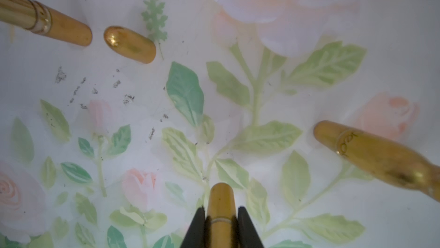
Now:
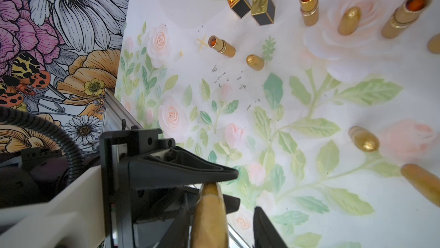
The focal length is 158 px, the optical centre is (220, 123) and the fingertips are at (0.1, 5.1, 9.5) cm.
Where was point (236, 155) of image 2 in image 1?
[157, 220]
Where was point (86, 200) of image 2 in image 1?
out of view
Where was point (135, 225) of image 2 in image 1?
out of view
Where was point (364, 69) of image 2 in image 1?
[313, 31]
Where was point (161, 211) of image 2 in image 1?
out of view
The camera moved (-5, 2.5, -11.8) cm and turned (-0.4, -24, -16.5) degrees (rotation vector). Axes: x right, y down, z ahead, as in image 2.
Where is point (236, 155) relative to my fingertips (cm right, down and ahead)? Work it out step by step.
In image 1: (157, 220)
Lens distortion: small
With the camera's turn undone = (157, 220) rotated by (0.4, 24, 16.5) degrees = (204, 198)
Disparity in y = 198 - 155 = 43 px
Pixels from centre = 198 - 123 = 75 px
Depth = (focal length × move down - pixels from centre × move ahead) / disparity = (158 × 2.5 - 75 × (-11.8)) / 43 = (395 - (-885)) / 43 = 1280 / 43 = 29.8 cm
Right of the camera ≈ 3.1 cm
Down from the camera ≈ 5.6 cm
Offset = (right, down, depth) - fingertips = (3.1, 5.6, 29.8) - (0.1, 5.1, 9.5) = (3.0, 0.5, 20.3) cm
Would closing now pinch that exact spot? no
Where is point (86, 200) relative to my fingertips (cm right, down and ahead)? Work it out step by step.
In image 1: out of view, so can't triangulate
Depth by eye ≈ 10.1 cm
Right of the camera ≈ -8.6 cm
Down from the camera ≈ 4.6 cm
Offset = (right, down, depth) - fingertips = (-8.6, 4.6, 10.1) - (0.1, 5.1, 9.5) = (-8.7, -0.5, 0.6) cm
Would closing now pinch that exact spot? no
